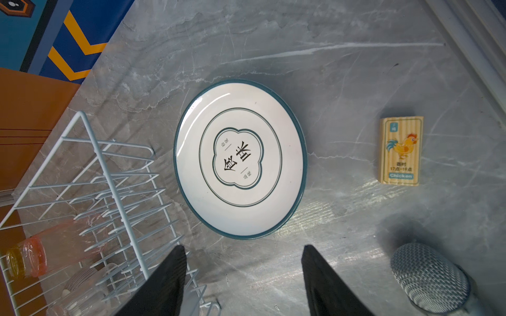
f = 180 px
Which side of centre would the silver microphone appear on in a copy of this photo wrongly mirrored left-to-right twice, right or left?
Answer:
Right
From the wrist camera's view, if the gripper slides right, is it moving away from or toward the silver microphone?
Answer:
Toward
